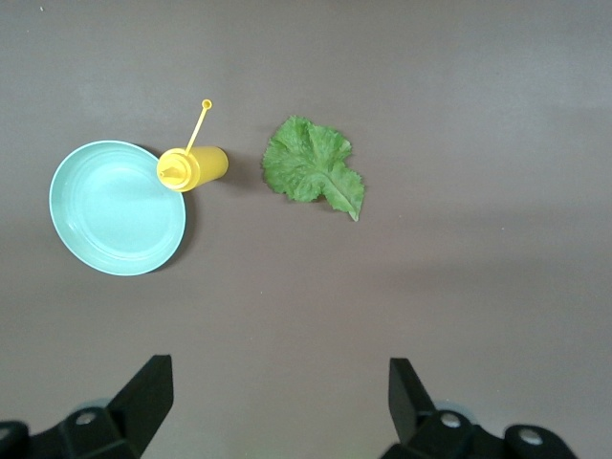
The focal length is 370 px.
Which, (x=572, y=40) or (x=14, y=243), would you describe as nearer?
(x=572, y=40)

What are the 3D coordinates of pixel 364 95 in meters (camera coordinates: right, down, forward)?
(0.079, -0.189, 0.514)

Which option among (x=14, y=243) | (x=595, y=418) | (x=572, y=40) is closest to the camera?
(x=572, y=40)

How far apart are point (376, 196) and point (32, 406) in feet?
2.264

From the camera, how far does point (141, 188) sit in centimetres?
54.3

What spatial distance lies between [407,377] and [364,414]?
0.572 m

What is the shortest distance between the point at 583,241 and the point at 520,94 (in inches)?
9.58

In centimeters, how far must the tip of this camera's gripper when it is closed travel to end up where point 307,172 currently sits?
39.2

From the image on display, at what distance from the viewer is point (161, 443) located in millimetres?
655

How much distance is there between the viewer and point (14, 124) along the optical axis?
533mm

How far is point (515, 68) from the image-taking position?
0.501 m

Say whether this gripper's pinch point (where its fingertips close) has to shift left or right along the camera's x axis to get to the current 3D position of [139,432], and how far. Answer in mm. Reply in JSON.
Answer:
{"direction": "left", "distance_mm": 45}

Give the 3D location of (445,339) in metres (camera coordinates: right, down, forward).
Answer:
(0.221, 0.176, 0.596)

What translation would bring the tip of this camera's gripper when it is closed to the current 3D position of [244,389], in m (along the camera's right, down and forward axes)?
(-0.098, 0.210, 0.462)

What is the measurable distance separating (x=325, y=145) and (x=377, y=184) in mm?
96

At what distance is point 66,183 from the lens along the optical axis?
535 millimetres

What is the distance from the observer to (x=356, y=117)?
1.708 ft

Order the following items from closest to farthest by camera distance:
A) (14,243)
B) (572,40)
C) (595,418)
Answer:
1. (572,40)
2. (14,243)
3. (595,418)

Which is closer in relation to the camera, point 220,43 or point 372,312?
point 220,43

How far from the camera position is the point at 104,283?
58.7cm

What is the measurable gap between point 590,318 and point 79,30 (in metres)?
0.870

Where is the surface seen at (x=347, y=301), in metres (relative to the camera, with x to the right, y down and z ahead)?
(0.062, 0.111, 0.584)

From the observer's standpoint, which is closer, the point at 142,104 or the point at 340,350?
the point at 142,104

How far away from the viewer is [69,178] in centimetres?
53.4

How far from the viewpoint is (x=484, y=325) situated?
588 millimetres

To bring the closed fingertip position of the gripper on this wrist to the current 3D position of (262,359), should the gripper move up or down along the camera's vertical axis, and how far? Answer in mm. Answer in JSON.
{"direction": "down", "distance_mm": 152}

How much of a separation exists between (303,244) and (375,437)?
0.371 metres
